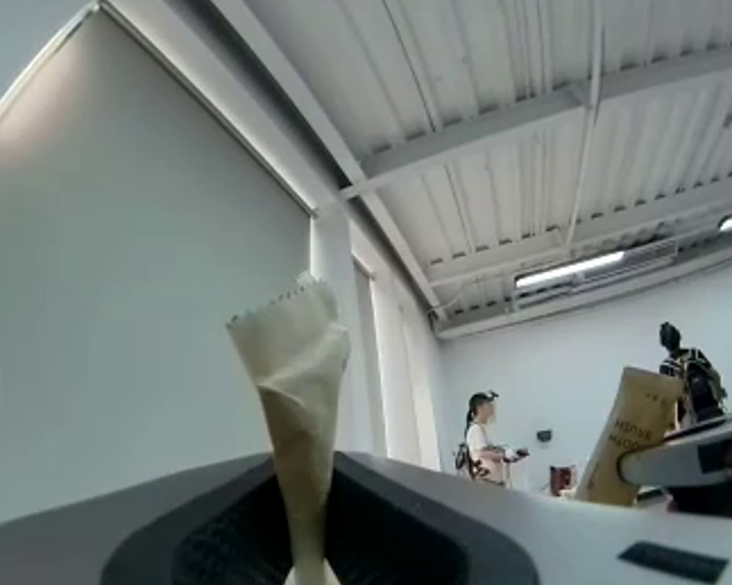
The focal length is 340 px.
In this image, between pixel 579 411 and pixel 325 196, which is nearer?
pixel 325 196

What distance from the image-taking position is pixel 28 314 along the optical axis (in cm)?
50.4

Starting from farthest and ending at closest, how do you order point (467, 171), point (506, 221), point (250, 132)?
point (506, 221) → point (467, 171) → point (250, 132)

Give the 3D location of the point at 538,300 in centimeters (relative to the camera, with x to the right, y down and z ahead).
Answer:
(220.3, 10.5, 425.9)

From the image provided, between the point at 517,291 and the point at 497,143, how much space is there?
2657 mm

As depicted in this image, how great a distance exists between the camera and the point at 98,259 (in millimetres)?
703

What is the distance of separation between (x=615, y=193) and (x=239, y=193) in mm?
3335

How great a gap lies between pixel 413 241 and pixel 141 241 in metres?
2.70

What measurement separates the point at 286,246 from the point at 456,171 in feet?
4.92

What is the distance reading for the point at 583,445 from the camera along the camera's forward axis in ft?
12.31

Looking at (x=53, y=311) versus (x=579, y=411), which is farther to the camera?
(x=579, y=411)

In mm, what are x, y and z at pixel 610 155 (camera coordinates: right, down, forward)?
(2025, -1088, 2460)

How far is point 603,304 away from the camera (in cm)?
414.7

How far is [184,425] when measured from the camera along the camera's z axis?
2.752ft

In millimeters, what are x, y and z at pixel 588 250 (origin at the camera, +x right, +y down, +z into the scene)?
(2461, -447, 3541)

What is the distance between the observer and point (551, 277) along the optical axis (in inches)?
133.59

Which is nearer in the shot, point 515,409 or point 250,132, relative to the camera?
point 250,132

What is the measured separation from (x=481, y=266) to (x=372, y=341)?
1.56m

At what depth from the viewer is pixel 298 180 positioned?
6.141 feet

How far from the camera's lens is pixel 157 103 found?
1.02 m

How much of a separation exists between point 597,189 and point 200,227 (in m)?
3.29

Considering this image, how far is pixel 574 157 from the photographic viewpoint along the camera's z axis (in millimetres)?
2457

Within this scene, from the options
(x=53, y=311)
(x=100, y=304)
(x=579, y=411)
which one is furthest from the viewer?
(x=579, y=411)
